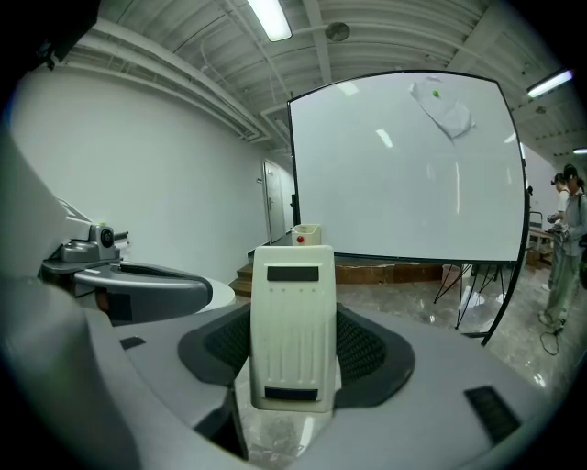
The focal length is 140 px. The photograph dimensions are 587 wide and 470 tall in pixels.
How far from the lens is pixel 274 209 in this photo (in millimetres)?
3412

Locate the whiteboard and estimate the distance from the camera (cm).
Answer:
(404, 175), 45.5 cm

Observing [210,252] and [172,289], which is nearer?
[172,289]

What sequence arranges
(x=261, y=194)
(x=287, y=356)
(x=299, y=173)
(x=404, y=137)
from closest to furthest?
(x=287, y=356)
(x=404, y=137)
(x=299, y=173)
(x=261, y=194)

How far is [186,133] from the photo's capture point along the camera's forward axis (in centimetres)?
123.8

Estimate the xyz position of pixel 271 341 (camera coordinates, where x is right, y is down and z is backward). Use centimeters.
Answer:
(-1.3, 6.3, -7.0)

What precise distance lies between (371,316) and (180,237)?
5.933ft

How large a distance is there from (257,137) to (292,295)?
9.720ft

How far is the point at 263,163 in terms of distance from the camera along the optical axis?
2.940m

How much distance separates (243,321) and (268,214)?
313.0cm

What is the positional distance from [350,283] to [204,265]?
198.3cm

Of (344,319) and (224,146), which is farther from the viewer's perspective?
(224,146)

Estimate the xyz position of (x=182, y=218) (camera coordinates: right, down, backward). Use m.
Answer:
(-1.274, -0.191, -1.323)

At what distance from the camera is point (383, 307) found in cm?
125.0

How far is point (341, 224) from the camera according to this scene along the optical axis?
642mm

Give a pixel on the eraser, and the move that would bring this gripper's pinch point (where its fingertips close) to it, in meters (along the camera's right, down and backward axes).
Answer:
[292,304], offset (0.006, -0.013, 0.031)

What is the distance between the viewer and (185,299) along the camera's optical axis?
7.9 centimetres

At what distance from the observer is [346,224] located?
630 mm

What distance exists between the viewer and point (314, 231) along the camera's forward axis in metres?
0.638
